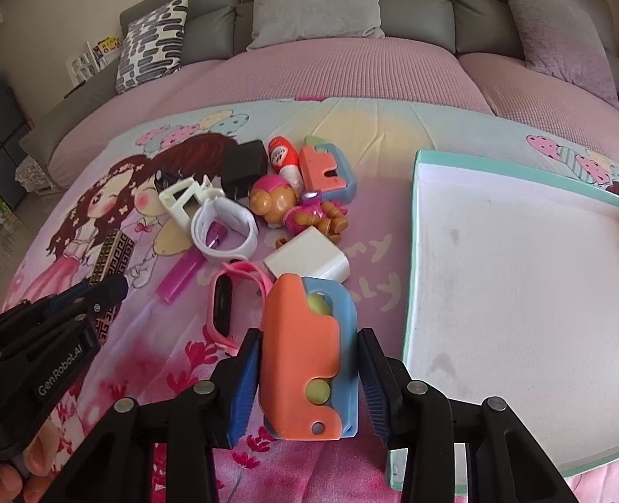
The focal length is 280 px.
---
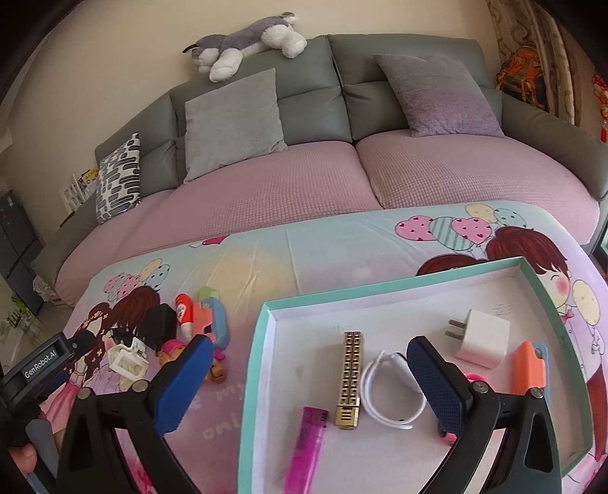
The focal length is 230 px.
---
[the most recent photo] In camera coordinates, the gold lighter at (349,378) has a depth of 162 mm.
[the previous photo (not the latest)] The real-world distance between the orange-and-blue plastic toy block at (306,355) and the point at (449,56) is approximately 817 mm.
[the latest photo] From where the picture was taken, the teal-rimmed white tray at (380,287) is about 210 mm away.
